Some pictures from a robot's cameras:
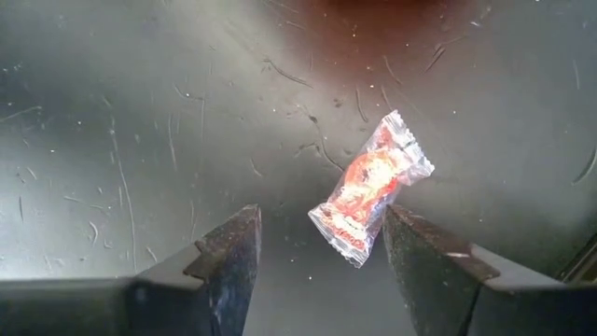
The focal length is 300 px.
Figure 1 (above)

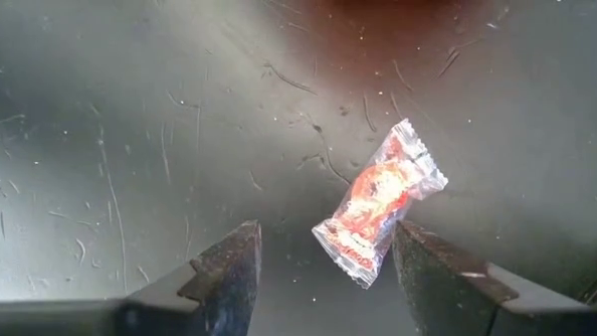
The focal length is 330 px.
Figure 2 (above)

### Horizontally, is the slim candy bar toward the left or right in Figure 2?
right

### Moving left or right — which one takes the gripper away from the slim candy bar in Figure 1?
left

